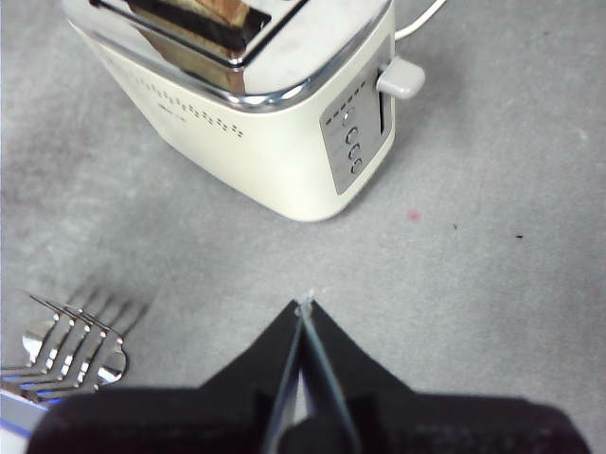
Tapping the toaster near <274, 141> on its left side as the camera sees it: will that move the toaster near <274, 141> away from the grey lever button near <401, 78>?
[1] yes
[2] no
[2] no
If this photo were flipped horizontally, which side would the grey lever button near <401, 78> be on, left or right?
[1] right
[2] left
[2] left
